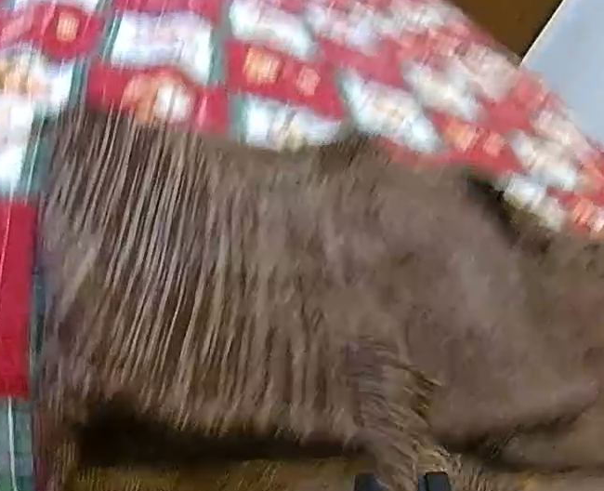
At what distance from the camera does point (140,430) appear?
It's about 18.0 cm away.

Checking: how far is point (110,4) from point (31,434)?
My estimate is 42.9 cm.

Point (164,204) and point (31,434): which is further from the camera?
point (164,204)

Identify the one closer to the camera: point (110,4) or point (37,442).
It looks like point (37,442) is nearer.

